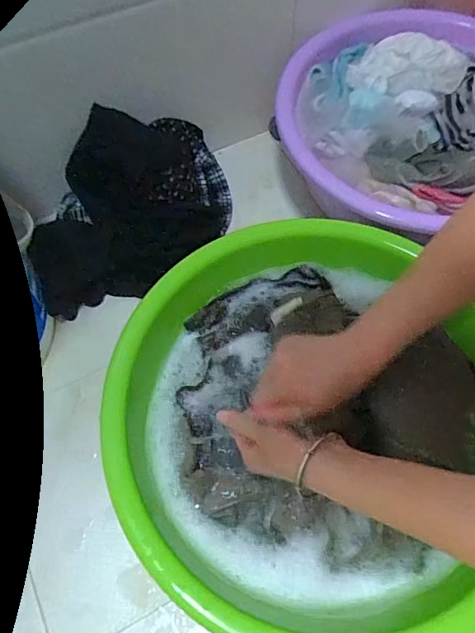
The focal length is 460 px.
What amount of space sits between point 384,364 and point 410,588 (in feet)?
0.74

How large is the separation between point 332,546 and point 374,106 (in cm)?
59.9

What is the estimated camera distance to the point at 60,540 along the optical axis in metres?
0.55

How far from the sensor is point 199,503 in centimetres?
49.2

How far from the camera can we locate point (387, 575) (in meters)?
0.46

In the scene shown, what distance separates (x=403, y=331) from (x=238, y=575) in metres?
0.29

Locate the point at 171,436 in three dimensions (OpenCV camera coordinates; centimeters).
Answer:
(-7.4, 13.5, 52.0)

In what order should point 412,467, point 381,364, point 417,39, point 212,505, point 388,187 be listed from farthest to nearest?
point 417,39 > point 388,187 > point 212,505 > point 381,364 > point 412,467

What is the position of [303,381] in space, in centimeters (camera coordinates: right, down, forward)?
(6.0, 5.9, 42.2)

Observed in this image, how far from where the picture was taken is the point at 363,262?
0.58 metres

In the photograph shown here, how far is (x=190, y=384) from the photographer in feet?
1.82

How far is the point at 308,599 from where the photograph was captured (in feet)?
1.47

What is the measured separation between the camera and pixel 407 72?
28.22 inches

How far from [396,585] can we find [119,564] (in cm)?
30.8

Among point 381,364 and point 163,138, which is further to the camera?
point 163,138

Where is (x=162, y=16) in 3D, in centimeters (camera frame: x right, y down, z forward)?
(-10.4, -41.9, 64.3)

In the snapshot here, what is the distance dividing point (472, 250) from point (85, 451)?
0.50m

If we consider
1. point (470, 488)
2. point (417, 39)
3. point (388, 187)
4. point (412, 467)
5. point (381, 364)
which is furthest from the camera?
point (417, 39)

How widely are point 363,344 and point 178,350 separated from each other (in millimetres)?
232

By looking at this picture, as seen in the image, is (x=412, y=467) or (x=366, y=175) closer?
(x=412, y=467)

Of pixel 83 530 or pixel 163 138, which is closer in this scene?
pixel 83 530

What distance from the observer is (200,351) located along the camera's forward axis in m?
0.57

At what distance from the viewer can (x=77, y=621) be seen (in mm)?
509
